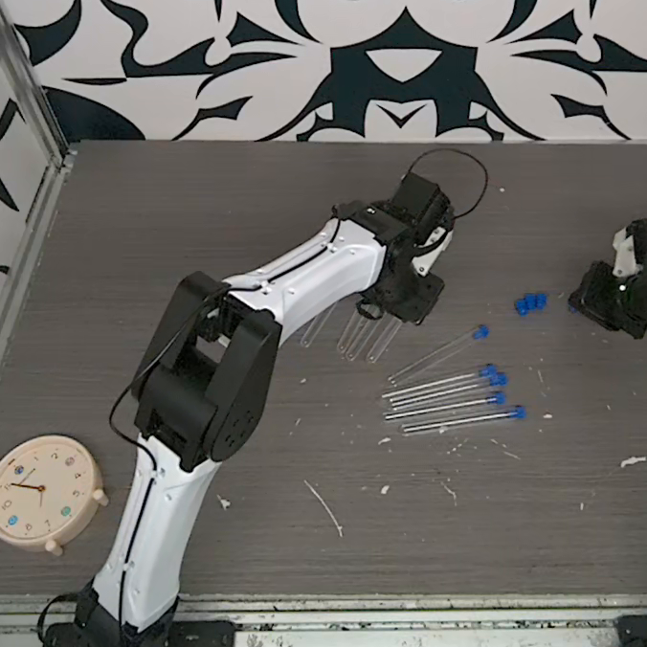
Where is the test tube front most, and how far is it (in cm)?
(517, 413), 92.3 cm
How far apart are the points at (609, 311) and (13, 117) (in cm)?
95.8
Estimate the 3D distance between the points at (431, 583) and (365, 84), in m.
0.74
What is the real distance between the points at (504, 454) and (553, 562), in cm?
13.2
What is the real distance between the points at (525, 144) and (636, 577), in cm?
71.8
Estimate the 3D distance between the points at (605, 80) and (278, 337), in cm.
86.0
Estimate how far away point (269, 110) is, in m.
1.24
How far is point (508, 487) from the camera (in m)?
0.88
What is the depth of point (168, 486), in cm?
58.4
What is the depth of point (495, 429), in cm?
91.5
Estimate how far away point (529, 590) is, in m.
0.80
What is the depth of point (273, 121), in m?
1.26
